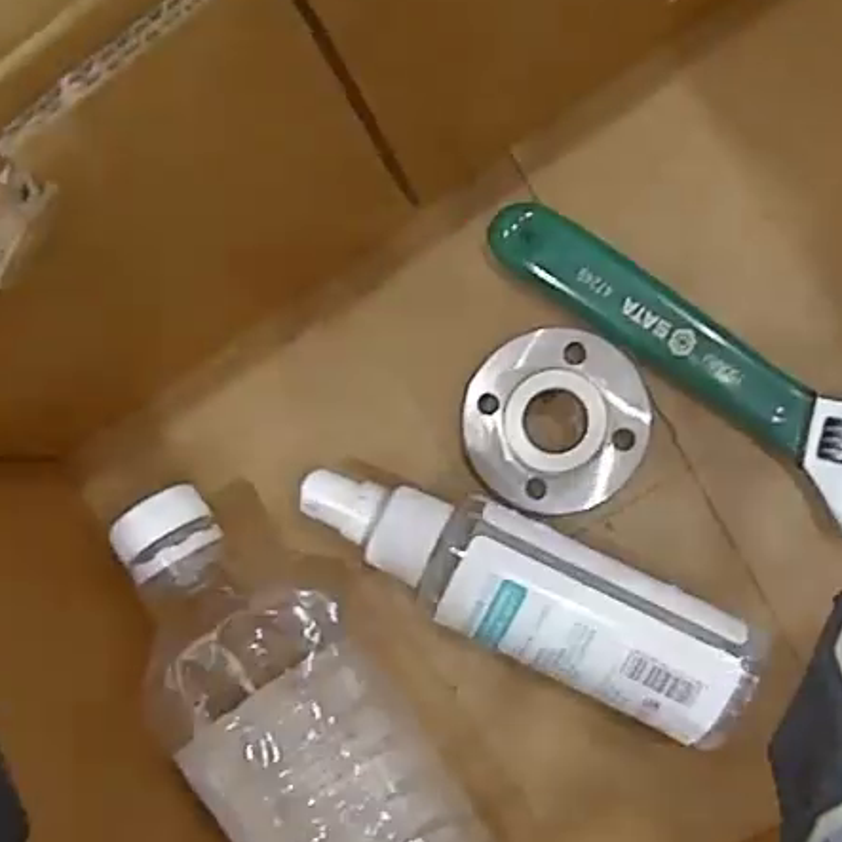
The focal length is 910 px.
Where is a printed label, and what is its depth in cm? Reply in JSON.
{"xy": [582, 616], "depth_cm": 25.0}
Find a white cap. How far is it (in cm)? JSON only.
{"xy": [162, 527], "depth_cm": 26.8}
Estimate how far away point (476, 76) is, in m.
0.22
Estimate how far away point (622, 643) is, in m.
0.25
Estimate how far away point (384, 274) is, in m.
0.28
